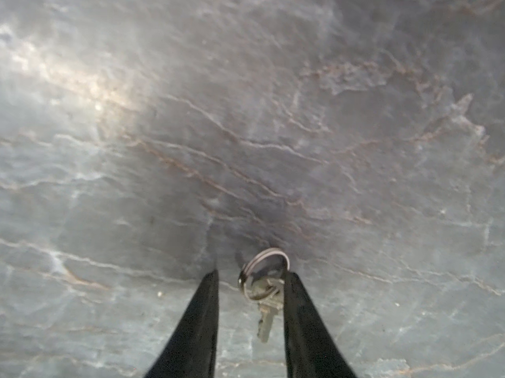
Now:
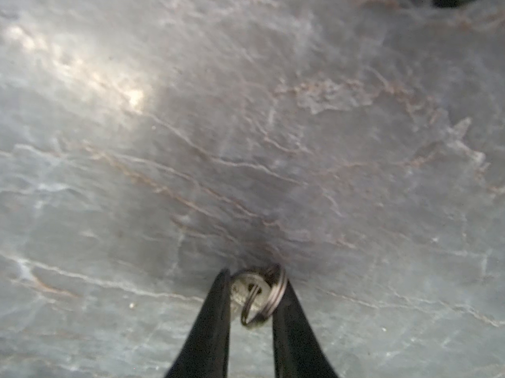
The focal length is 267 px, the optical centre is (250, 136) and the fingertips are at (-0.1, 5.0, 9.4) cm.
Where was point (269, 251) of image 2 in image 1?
[292, 231]
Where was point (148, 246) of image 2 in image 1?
[178, 231]
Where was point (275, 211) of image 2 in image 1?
[298, 191]
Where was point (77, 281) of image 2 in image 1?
[107, 271]
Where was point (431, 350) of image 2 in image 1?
[440, 323]
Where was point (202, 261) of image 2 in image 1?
[229, 244]
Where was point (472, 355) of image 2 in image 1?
[477, 325]
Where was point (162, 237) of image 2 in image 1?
[192, 222]
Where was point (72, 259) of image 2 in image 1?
[104, 249]
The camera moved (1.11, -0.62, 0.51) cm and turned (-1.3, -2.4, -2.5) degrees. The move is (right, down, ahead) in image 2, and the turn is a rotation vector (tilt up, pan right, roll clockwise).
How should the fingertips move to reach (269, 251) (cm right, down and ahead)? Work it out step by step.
In image 1: (292, 231)
Lens distortion: small
Corrected for the turn = (292, 231) rotated by (1.3, 2.4, 2.5) degrees = (299, 227)
Parallax in x = 299 - 269 = 30 px
Pixels from centre = 299 - 250 = 49 px
Depth = (focal length × move right - pixels from centre × move ahead) / parallax = (267 × 1.11 - 49 × 0.51) / 30 = (296.37 - 24.99) / 30 = 271.38 / 30 = 9.0 cm
Right of the camera ≈ 0.7 cm
Down from the camera ≈ 3.7 cm
Offset = (right, down, depth) - fingertips = (0.7, 3.7, 9.0) - (-0.1, 5.0, 9.4) = (0.8, -1.3, -0.4) cm
Is that point where the fingertips would close? maybe
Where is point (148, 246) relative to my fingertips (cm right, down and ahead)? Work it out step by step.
In image 1: (178, 231)
Lens distortion: small
Corrected for the turn = (178, 231) rotated by (1.3, 2.4, 2.5) degrees = (187, 220)
Parallax in x = 187 - 148 = 39 px
Pixels from centre = 187 - 250 = -63 px
Depth = (focal length × move right - pixels from centre × move ahead) / parallax = (267 × 1.11 - (-63) × 0.51) / 39 = (296.37 - (-32.13)) / 39 = 328.5 / 39 = 8.4 cm
Right of the camera ≈ -3.2 cm
Down from the camera ≈ 3.3 cm
Offset = (right, down, depth) - fingertips = (-3.2, 3.3, 8.4) - (-0.1, 5.0, 9.4) = (-3.1, -1.7, -1.0) cm
Is that point where the fingertips would close? no
